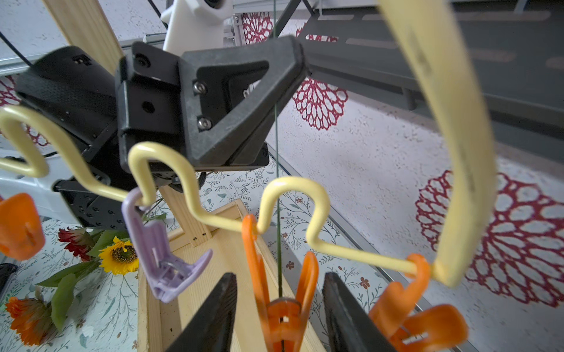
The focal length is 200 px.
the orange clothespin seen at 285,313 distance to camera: 4 inches.
